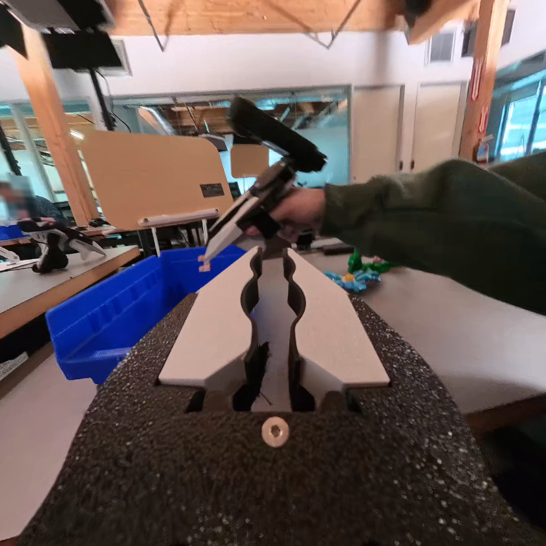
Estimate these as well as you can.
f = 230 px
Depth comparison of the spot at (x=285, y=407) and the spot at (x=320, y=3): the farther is the spot at (x=320, y=3).
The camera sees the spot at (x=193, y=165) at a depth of 0.653 m.
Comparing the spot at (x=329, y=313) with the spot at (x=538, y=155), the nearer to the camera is the spot at (x=329, y=313).
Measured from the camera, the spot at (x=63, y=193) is 3.580 m away.
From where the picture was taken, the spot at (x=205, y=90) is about 3.402 m away.
